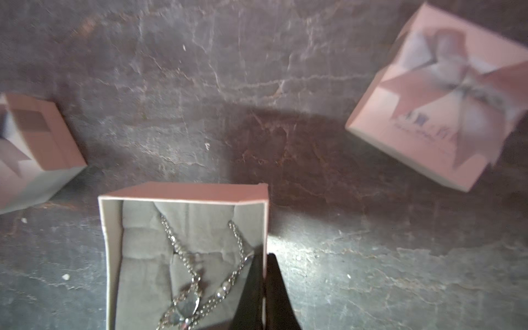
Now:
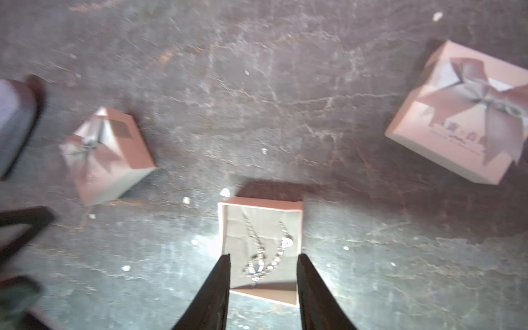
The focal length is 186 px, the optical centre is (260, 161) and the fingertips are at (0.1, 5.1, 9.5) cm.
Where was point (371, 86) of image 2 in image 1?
[330, 66]
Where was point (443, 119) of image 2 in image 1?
[411, 109]
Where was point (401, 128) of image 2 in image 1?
[361, 120]
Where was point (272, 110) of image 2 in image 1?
[215, 96]
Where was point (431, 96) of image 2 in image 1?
[397, 79]
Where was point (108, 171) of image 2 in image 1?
[17, 173]
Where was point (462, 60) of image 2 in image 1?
[438, 31]
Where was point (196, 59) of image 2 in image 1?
[124, 30]
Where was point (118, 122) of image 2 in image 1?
[29, 112]
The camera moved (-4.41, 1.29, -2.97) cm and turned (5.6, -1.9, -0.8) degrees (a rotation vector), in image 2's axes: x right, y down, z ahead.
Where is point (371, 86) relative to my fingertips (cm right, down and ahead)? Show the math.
Match in image 1: (330, 66)
Lens distortion: small
With the camera's turn undone = (330, 66) rotated by (-5.6, 1.9, 0.8) degrees = (335, 88)
Disparity in x = 335 − 371 = -36 px
Pixels from centre = 335 − 260 = 75 px
Depth = (focal length × move right − pixels from centre × move ahead) / disparity = (186 × (-4.41) − 75 × (-2.97)) / (-36) = (-820.26 − (-222.75)) / (-36) = -597.51 / (-36) = 16.6 cm
Right of the camera ≈ 9.9 cm
Down from the camera ≈ -6.2 cm
From the fingertips = (right, down, depth) − fingertips = (9.9, -6.2, 16.6) − (0.1, 5.1, 9.5) = (9.8, -11.3, 7.1) cm
Between the fingers? no
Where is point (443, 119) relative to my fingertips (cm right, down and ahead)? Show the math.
Match in image 1: (411, 109)
Lens distortion: small
With the camera's turn undone = (411, 109) rotated by (-5.6, 1.9, 0.8) degrees = (419, 129)
Disparity in x = 419 − 443 = -24 px
Pixels from centre = 419 − 260 = 159 px
Depth = (focal length × move right − pixels from centre × move ahead) / disparity = (186 × (-4.41) − 159 × (-2.97)) / (-24) = (-820.26 − (-472.23)) / (-24) = -348.03 / (-24) = 14.5 cm
Right of the camera ≈ 14.4 cm
Down from the camera ≈ -3.1 cm
From the fingertips = (right, down, depth) − fingertips = (14.4, -3.1, 14.5) − (0.1, 5.1, 9.5) = (14.3, -8.2, 5.0) cm
Between the fingers? no
